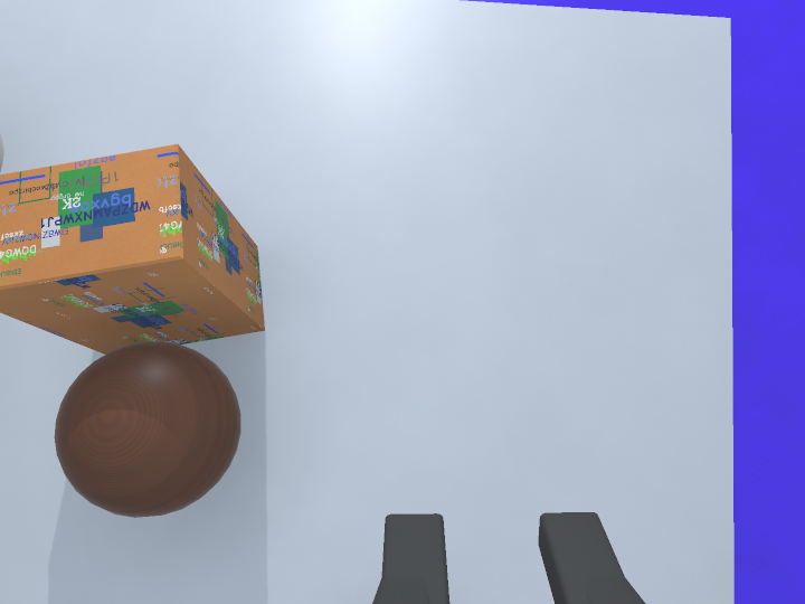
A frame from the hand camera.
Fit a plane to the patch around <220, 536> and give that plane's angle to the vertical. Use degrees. 90°
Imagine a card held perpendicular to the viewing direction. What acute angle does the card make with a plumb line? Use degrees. 73°
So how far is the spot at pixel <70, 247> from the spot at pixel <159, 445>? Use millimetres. 68 millimetres
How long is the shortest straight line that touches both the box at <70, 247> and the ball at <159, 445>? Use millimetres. 7 millimetres
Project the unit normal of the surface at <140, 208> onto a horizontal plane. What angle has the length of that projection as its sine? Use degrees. 0°
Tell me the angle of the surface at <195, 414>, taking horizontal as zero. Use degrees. 50°
